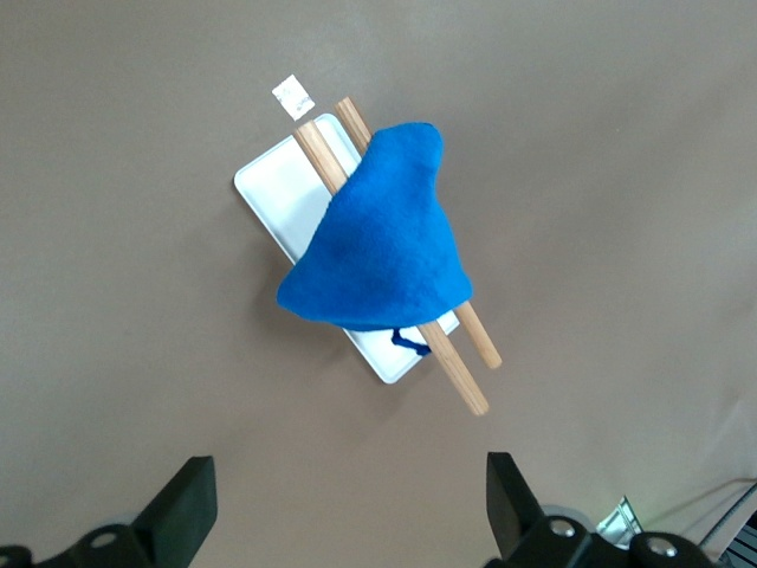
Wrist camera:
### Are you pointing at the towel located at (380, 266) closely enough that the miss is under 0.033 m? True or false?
false

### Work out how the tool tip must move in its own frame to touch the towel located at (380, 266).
0.009 m to the right, 0.065 m up, 0.126 m forward

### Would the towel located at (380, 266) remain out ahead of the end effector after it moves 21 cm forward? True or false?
false

